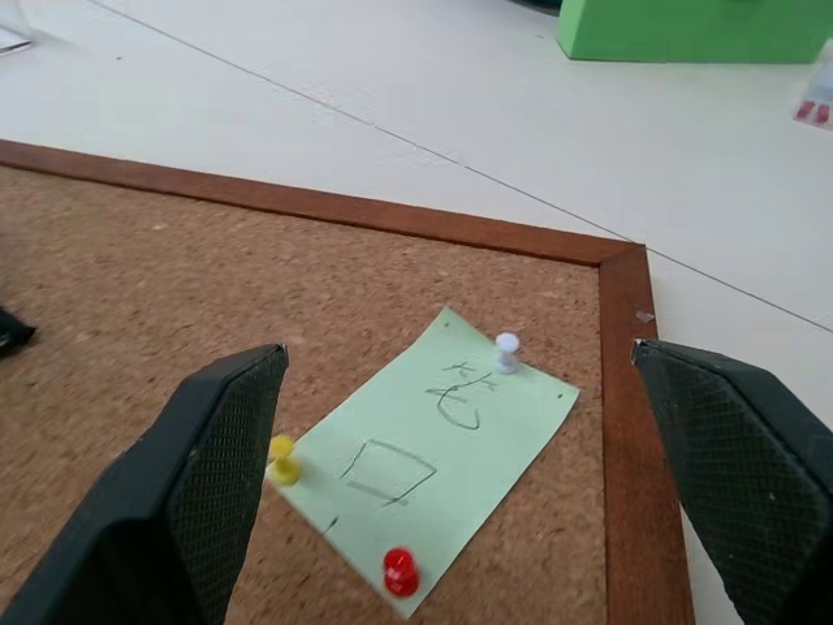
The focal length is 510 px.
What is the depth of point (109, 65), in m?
0.334
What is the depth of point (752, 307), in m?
0.189
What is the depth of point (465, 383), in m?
0.151
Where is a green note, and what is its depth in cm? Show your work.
Location: (436, 456)
Endpoints: (353, 394), (496, 507)
Span in the image = √((496 − 353)² + (507 − 394)²) = 182 px
Actual span ≈ 5.0 cm
Distance from the camera = focal length × actual span ÷ span in the image = 510 × 5.0 ÷ 182 = 14.0 cm
